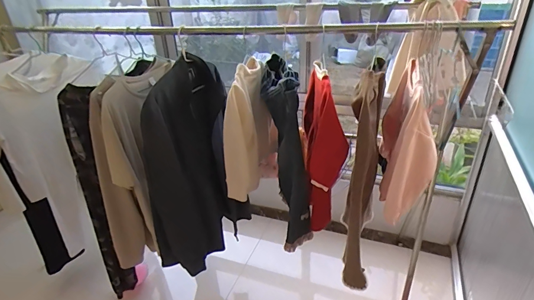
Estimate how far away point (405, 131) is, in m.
0.949
